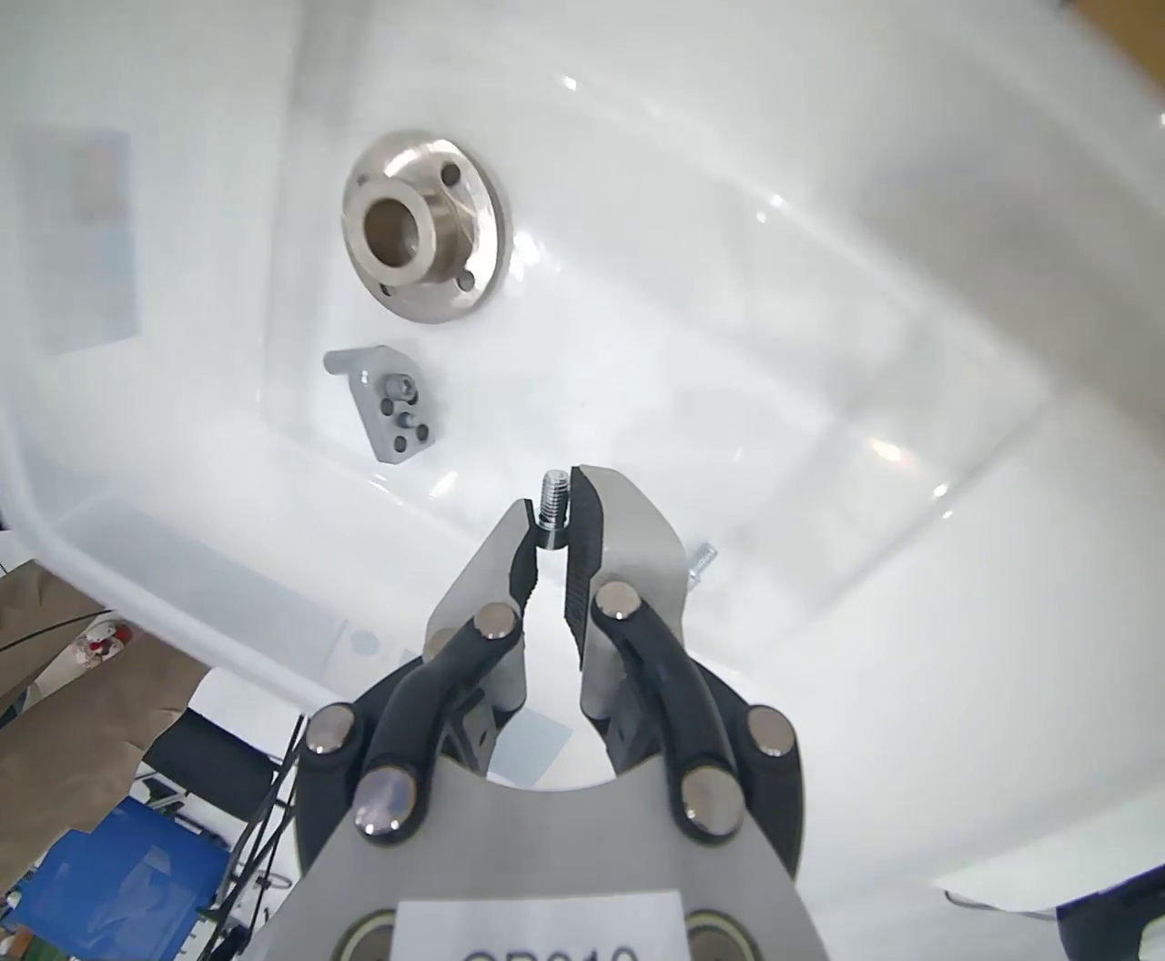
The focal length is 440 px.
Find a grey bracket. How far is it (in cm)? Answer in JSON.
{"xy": [390, 395], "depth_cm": 17.7}
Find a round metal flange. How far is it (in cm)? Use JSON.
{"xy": [422, 221], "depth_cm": 13.6}
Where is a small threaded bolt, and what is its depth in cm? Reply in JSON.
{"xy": [556, 481], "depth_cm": 11.7}
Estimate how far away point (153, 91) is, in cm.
14.5
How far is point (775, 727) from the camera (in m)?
0.068
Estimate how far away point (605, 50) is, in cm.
11.6
